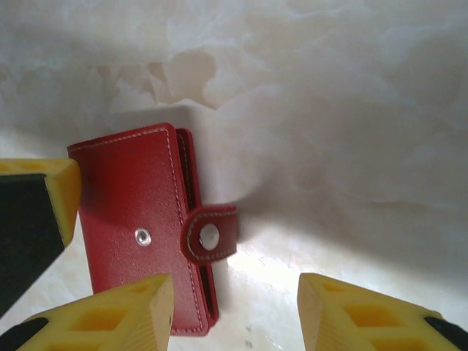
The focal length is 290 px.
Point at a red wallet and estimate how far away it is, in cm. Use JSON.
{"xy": [143, 216], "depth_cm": 13.9}
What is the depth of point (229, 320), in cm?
14.8
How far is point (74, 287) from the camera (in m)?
0.19
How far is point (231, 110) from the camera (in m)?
0.14
